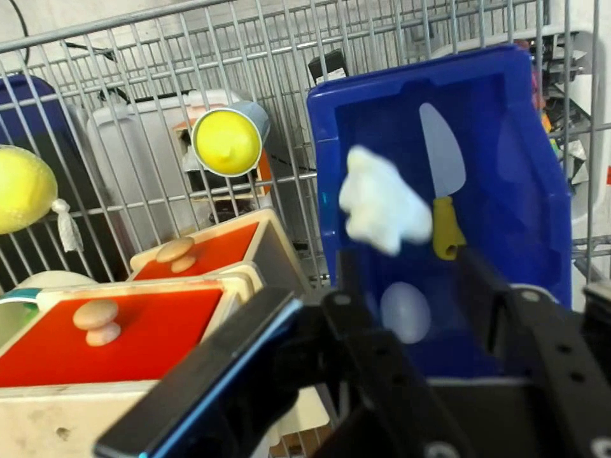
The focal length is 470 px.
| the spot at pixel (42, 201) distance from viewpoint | 15.4 inches |
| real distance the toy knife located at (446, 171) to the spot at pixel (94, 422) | 11.2 inches |
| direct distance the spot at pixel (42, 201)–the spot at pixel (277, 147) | 23.1 inches |
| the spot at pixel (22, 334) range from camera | 11.7 inches |
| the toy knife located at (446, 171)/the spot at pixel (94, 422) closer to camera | the spot at pixel (94, 422) |
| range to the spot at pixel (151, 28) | 41.2 inches |
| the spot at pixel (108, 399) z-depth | 8.7 inches |
